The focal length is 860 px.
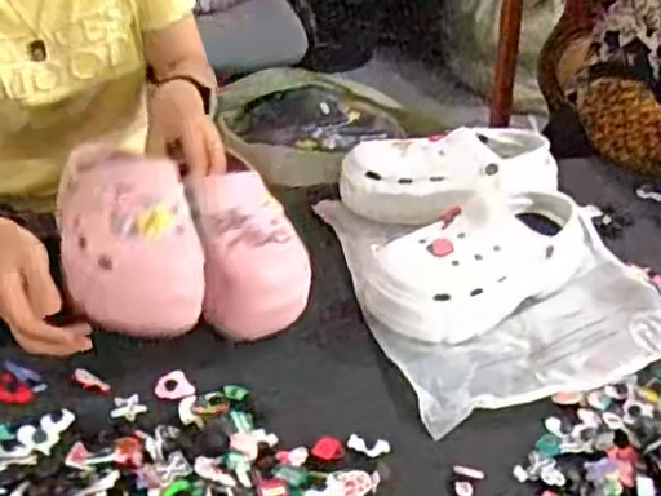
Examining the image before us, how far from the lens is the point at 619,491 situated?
2.266 feet

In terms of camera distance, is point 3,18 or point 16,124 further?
point 16,124

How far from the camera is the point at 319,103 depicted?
4.659 ft

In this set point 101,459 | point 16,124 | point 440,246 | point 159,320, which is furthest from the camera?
point 16,124

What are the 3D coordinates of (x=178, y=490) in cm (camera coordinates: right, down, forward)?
(-11.2, 18.0, 64.6)

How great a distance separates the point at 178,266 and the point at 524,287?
13.31 inches

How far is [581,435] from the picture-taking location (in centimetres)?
73.8

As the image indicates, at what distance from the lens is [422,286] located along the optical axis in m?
0.80

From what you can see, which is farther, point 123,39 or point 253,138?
point 253,138

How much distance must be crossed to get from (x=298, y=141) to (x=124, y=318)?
27.23 inches

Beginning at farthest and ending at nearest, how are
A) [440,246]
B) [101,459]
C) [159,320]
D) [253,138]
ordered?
1. [253,138]
2. [440,246]
3. [159,320]
4. [101,459]

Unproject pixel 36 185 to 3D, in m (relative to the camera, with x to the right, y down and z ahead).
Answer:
(-0.370, -0.079, 1.109)

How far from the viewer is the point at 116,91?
1085 mm

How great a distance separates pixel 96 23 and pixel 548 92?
1.02 m

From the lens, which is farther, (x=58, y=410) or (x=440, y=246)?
(x=440, y=246)

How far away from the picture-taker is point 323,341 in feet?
2.68

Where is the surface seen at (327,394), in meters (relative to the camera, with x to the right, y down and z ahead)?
(-0.003, 0.129, 0.763)

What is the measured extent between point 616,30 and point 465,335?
1.972 feet

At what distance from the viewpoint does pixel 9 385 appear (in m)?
0.74

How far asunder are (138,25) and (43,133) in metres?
0.19

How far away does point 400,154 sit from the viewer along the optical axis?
95.4 centimetres

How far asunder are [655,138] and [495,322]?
418mm

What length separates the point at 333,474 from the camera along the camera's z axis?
67.1 cm
